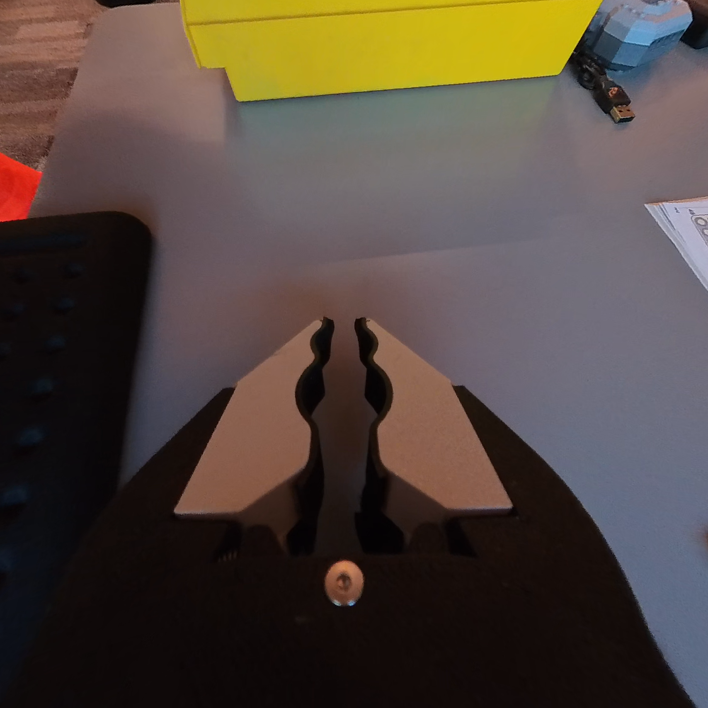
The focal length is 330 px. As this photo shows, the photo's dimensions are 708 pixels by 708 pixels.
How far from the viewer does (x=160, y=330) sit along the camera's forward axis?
176 millimetres

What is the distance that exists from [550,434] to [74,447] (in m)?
0.204

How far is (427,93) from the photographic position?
266 mm

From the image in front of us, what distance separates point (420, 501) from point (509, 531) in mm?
16

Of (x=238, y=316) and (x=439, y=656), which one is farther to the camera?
(x=238, y=316)

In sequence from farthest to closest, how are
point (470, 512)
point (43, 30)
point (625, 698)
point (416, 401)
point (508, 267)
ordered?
point (43, 30), point (508, 267), point (416, 401), point (470, 512), point (625, 698)

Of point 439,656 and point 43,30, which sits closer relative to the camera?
point 439,656

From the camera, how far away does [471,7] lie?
22.3 centimetres

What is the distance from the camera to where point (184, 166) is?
0.750 feet

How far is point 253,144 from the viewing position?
0.785ft

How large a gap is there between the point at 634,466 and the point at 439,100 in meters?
0.280

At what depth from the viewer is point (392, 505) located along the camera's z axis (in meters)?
0.072

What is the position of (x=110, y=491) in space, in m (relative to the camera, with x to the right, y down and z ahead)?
(-0.100, 0.057, 0.137)

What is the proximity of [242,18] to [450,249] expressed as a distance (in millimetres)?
199

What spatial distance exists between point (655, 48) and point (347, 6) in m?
0.245

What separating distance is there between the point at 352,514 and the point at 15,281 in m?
0.198

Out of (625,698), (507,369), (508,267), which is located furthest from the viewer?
(508,267)

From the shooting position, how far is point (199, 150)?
0.236 meters

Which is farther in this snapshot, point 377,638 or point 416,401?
point 416,401

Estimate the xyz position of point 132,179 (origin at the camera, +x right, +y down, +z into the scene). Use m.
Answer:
(-0.149, -0.117, 0.223)

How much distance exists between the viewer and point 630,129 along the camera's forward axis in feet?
0.814

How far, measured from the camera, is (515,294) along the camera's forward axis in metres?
0.188

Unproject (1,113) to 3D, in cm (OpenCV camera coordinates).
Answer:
(-148.5, -101.3, 138.6)
